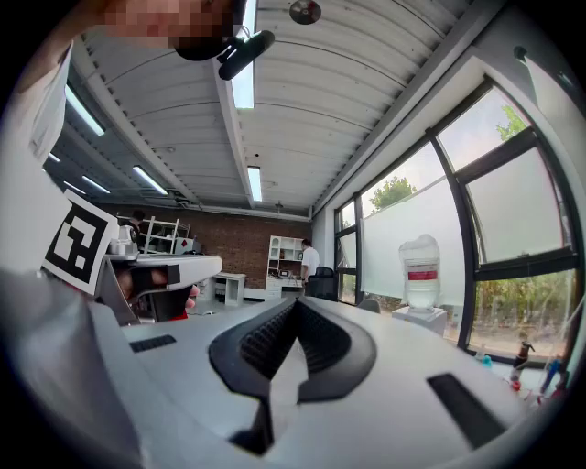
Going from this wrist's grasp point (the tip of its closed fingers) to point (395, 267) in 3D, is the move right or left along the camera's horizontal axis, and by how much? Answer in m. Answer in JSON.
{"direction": "right", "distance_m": 1.273}

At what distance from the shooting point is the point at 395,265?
1.531 metres

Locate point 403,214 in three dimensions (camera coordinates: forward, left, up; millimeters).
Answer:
(1475, -1335, 188)

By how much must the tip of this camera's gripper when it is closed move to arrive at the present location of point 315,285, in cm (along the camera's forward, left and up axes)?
(186.0, -28.6, -77.6)

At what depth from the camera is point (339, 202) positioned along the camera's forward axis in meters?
3.011

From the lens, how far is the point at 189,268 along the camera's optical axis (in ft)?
0.391

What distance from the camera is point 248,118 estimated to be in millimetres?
1431

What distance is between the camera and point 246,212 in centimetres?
374.3

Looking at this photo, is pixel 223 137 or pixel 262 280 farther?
pixel 262 280

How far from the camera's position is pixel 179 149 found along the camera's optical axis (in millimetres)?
1813

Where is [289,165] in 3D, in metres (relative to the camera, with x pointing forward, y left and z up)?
(2.334, 0.124, 1.154)

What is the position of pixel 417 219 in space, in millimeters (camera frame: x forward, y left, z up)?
(1258, -1364, 118)

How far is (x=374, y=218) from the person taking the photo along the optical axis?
6.707ft

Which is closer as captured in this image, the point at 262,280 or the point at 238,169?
the point at 238,169

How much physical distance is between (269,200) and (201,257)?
378.3cm

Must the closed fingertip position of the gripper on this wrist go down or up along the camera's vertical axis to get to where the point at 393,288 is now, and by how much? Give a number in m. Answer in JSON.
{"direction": "down", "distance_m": 0.702}

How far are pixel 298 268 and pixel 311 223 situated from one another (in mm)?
1447

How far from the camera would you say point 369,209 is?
219.8 cm

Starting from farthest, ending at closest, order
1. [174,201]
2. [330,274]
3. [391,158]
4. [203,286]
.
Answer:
[174,201]
[203,286]
[330,274]
[391,158]

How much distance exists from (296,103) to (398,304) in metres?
2.714

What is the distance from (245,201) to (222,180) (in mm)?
1114

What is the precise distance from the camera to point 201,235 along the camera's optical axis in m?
3.629

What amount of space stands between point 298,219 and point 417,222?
3053mm

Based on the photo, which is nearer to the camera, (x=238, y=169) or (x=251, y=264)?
(x=238, y=169)

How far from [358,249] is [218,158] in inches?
117.72

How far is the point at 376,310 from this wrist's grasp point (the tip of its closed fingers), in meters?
1.535

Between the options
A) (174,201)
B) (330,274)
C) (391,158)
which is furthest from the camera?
(174,201)
